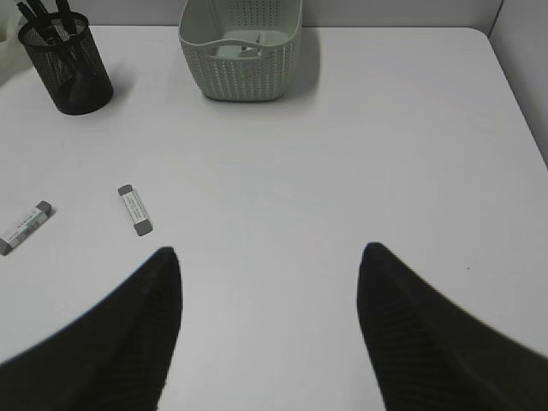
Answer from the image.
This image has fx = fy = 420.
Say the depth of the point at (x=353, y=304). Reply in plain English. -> I'd estimate 36.9 centimetres.
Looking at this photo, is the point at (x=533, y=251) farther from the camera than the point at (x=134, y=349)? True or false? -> true
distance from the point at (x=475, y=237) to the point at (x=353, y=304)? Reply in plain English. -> Estimated: 14.2 centimetres.
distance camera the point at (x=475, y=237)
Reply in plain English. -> Somewhere near 40.8 centimetres.
